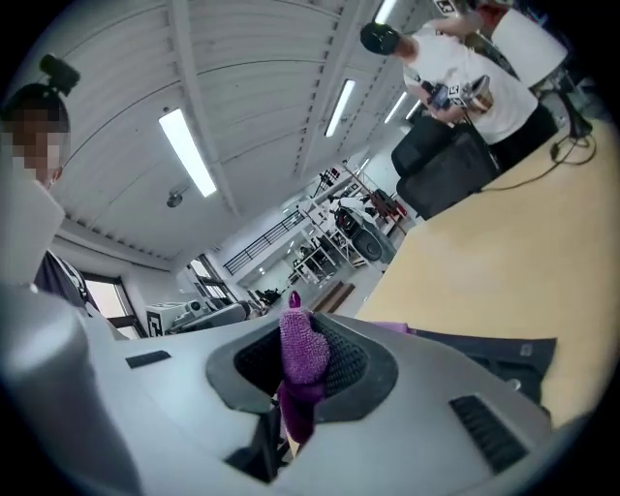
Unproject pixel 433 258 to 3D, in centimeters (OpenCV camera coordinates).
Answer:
(43.1, 4.7, 40.9)

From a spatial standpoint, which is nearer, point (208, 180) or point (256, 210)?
point (208, 180)

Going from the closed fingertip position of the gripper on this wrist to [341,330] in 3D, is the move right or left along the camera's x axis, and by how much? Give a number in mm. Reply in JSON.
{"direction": "right", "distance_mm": 27}

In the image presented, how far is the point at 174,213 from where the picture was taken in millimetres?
1837

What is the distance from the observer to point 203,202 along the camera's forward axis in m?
2.173

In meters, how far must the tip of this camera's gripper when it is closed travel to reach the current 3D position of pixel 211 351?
0.067

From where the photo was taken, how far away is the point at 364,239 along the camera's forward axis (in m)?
1.852

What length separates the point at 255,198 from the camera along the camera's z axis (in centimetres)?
323.2

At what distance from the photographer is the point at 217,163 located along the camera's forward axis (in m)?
1.601

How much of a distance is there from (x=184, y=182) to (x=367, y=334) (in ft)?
8.215

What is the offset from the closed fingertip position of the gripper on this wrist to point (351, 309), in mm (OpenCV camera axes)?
(697, 969, 2033)

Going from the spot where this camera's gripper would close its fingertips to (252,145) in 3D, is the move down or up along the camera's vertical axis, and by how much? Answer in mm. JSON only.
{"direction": "up", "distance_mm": 1625}

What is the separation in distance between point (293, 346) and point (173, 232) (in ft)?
10.134

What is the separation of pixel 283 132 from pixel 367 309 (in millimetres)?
2855

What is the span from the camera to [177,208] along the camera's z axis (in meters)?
1.817

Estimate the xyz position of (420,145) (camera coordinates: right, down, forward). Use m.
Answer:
(0.553, -0.481, 0.526)

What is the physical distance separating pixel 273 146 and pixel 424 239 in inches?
107.92

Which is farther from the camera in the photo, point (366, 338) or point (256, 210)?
point (256, 210)

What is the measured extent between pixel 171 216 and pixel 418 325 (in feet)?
9.633

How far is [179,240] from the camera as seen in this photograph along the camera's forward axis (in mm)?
2324

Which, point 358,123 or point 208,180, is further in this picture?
point 358,123

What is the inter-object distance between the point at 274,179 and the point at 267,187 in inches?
9.62

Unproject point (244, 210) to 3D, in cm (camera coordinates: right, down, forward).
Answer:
(-144.1, -77.9, 318.3)

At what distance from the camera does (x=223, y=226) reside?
3.015 metres

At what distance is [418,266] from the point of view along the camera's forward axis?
1.471 feet

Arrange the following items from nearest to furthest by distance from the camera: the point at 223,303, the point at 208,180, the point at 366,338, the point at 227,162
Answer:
the point at 366,338 < the point at 208,180 < the point at 227,162 < the point at 223,303

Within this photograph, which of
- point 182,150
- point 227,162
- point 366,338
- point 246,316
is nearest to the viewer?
point 366,338
